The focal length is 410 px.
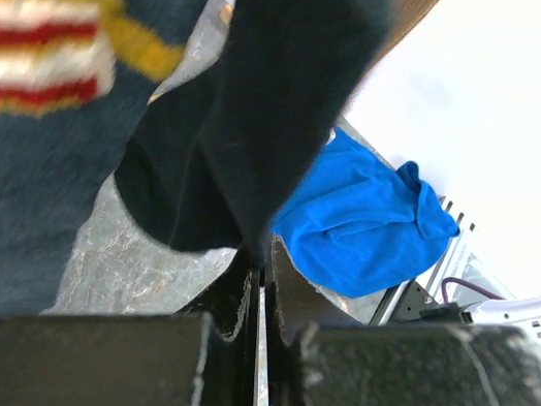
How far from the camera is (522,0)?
50.6cm

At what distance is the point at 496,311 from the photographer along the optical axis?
0.420 metres

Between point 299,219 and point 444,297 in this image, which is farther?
point 444,297

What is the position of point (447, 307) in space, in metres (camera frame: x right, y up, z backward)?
(0.207, -0.121, -0.472)

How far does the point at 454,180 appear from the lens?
72.2 centimetres

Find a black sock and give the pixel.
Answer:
(273,91)

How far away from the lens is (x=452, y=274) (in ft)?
2.217

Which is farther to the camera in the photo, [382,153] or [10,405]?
[382,153]

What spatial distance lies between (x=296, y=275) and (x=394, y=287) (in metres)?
0.549

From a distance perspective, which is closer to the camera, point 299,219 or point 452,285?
point 299,219

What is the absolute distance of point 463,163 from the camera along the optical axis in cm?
69.3

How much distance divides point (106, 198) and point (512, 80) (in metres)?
0.572

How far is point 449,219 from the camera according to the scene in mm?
664

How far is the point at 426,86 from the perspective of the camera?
645mm

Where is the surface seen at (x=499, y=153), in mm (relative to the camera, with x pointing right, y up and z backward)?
(368, 80, -646)

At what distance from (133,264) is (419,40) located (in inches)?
20.40

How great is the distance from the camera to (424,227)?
0.647 metres

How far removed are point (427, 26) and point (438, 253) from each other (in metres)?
0.351
